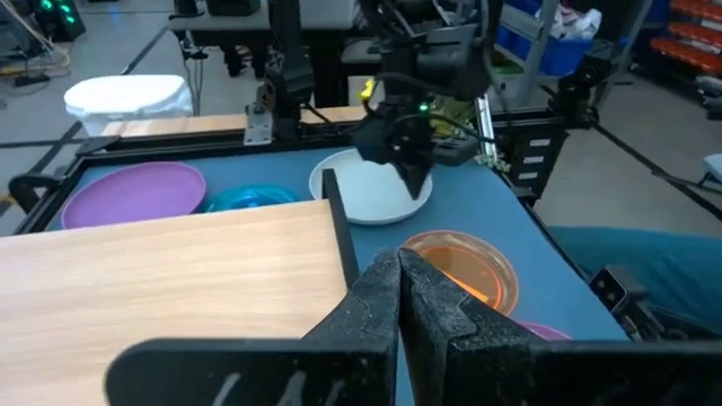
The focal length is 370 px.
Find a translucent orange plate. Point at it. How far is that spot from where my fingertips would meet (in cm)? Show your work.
Where the fingertips would meet: pixel (397, 270), depth ≈ 11.0 cm
Translucent orange plate: pixel (469, 261), depth ≈ 48.3 cm
Ahead = object depth - fingertip depth = 48.3 - 11.0 = 37.3 cm
Right of the fingertips ≈ 13.0 cm
Down from the fingertips ≈ 5.2 cm
Straight-line distance = √(ahead² + right² + down²) = √(37.3² + 13.0² + 5.2²) = 39.8 cm
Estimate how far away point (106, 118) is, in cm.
142.4
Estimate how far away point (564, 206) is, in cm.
196.8
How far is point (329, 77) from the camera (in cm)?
95.6
